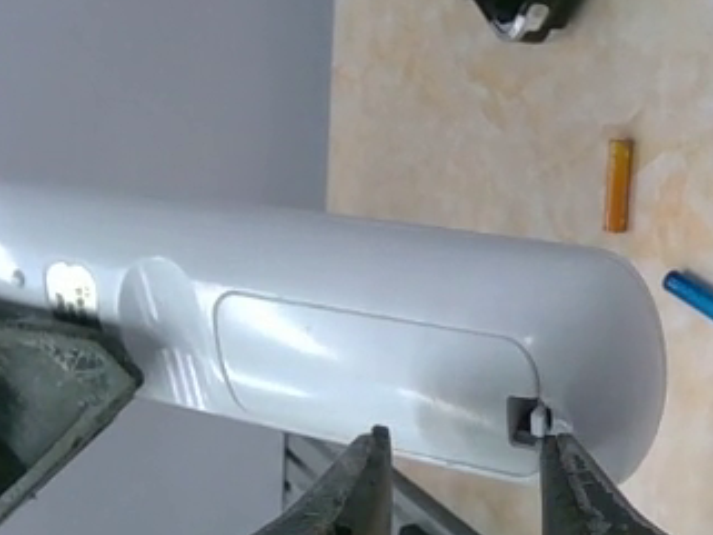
[request] Which is nearer to the camera, would you say: pixel column 196, row 174 or pixel column 167, row 198?
[reply] pixel column 167, row 198
[request] Which is at less depth: pixel column 583, row 462 or pixel column 7, row 105?
[reply] pixel column 583, row 462
[request] Say the depth of pixel column 34, row 138.
[reply] ~69.4 centimeters
[request] What distance is there between pixel column 583, row 462 and pixel column 7, row 105?
[reply] ~63.0 centimeters
[request] distance camera pixel column 89, row 36
[reply] ~69.7 centimeters
[request] Give the 3D distance separating pixel column 372, row 103 and pixel column 196, row 174.
[reply] ~15.9 centimeters
[request] I'm wondering how far pixel column 167, row 198 is from pixel column 34, row 138.
[reply] ~54.1 centimeters
